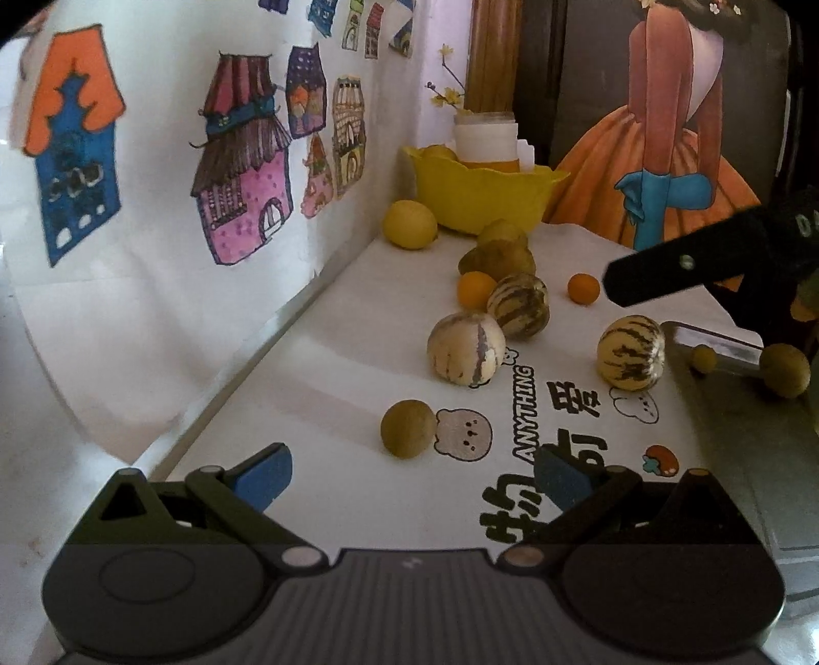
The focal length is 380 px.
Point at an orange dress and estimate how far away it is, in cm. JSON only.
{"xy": [644, 135], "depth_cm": 59.9}
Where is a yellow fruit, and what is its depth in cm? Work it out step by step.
Position in the image: (410, 227)
Endpoints: (386, 213), (435, 237)
Size in pixels = √((435 − 386)² + (237 − 213)²) = 55 px
Physical size ≈ 6.0 cm
Depth = focal length × physical size / size in pixels = 380 × 6.0 / 55 = 41.5 cm
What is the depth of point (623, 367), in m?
0.225
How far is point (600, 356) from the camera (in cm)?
24.6
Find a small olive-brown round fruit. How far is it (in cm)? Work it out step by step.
Position in the image: (408, 423)
Endpoints: (385, 447), (430, 408)
Size in pixels = √((430 − 385)² + (447 − 408)²) = 60 px
Physical size ≈ 2.9 cm
Depth = focal length × physical size / size in pixels = 380 × 2.9 / 60 = 18.4 cm
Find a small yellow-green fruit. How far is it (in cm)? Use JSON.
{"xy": [704, 356], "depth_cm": 26.0}
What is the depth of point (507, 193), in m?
0.393
